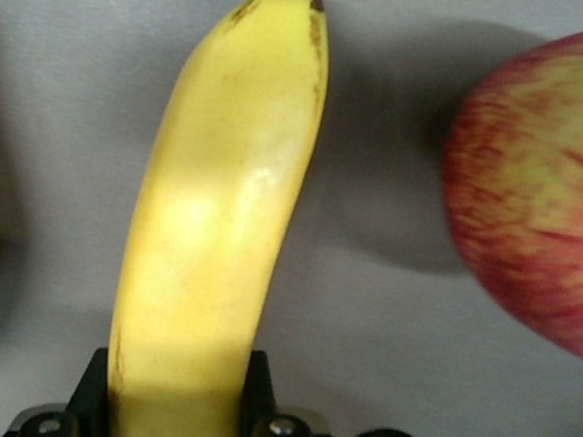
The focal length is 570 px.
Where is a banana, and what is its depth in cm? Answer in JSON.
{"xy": [241, 124], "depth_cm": 11.9}
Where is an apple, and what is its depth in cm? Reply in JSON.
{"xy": [561, 149], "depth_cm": 10.3}
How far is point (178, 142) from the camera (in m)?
0.123
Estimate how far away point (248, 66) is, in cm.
12.0
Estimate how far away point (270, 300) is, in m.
0.177
